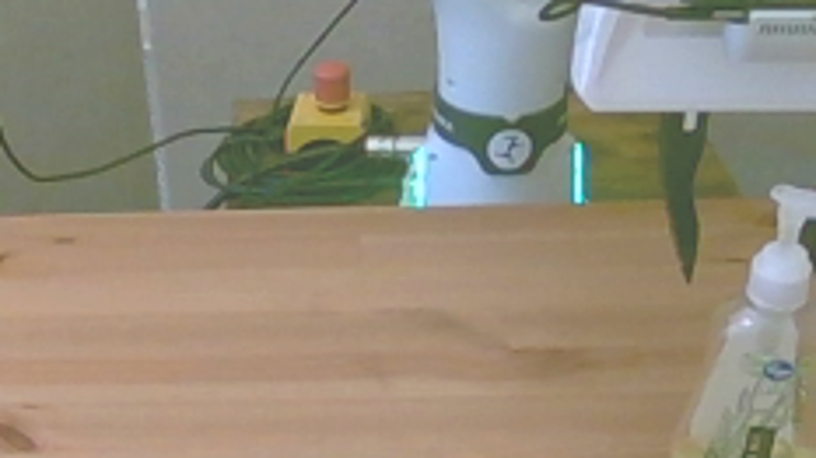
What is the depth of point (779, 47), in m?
0.669
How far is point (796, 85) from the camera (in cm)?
67.7
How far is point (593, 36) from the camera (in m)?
0.667
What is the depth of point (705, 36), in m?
0.668
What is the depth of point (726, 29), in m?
0.668
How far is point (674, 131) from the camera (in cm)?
69.8
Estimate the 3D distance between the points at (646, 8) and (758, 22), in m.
0.054
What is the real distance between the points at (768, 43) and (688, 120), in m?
0.053
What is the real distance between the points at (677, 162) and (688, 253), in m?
0.052
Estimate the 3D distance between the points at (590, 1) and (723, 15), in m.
0.064
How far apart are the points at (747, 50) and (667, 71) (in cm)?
3.9
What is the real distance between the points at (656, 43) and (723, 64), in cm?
3.5
